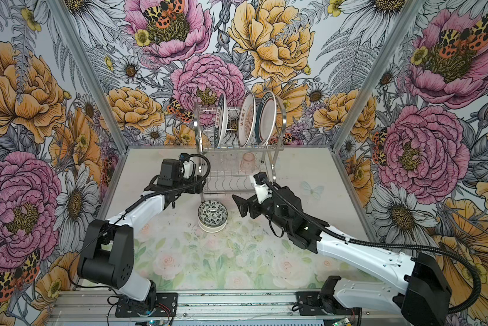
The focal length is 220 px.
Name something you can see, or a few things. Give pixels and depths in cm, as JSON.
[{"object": "pink patterned bowl", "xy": [212, 212], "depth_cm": 92.4}, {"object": "cream white bowl", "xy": [217, 228], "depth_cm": 86.1}, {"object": "pink drinking glass", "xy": [246, 162], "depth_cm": 103.1}, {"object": "aluminium front rail", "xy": [193, 304], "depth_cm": 76.6}]
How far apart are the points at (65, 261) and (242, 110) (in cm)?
87.0
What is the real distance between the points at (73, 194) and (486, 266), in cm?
128.6
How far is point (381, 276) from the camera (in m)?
0.464
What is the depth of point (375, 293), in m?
0.529
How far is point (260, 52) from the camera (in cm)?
91.0
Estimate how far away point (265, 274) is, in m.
0.820
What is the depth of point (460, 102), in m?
0.634
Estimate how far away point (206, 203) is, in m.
0.906
